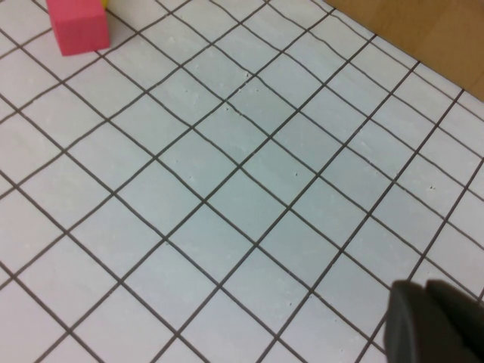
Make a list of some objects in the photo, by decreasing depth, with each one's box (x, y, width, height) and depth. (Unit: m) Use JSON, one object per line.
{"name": "brown cardboard box", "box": [325, 0, 159, 101], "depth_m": 0.394}
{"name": "pink block", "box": [47, 0, 63, 55], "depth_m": 0.340}

